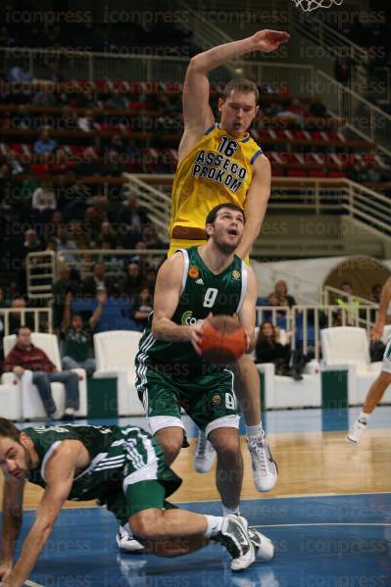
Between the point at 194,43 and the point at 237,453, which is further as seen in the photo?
the point at 194,43

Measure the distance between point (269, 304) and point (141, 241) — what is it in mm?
2987

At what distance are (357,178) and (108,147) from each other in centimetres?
585

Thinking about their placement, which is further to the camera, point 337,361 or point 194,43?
point 194,43

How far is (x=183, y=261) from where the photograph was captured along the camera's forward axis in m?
5.98

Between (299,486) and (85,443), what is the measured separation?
3.52 meters

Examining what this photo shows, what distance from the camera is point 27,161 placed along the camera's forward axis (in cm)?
2122

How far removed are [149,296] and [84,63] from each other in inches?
415

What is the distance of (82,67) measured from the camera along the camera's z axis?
81.8 ft

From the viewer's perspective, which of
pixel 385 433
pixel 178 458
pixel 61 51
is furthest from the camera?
pixel 61 51

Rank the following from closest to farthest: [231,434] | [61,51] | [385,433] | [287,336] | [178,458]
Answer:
1. [231,434]
2. [178,458]
3. [385,433]
4. [287,336]
5. [61,51]

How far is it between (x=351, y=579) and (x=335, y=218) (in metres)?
18.3

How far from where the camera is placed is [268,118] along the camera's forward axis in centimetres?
2403

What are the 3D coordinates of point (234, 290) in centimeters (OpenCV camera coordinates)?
(23, -2, 605)

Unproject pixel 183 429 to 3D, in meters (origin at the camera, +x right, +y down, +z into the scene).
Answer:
(-0.07, 0.79, 6.00)

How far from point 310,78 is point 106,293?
40.8ft

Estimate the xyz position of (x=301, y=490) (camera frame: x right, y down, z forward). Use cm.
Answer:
(85, 159, 828)

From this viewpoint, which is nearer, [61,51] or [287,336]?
[287,336]

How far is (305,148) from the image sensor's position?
2462 centimetres

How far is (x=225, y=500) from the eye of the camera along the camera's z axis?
6.31 m

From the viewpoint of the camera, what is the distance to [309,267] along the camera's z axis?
18.8m

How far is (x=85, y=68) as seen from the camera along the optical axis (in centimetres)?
2490

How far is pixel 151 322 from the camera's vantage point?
6.23m
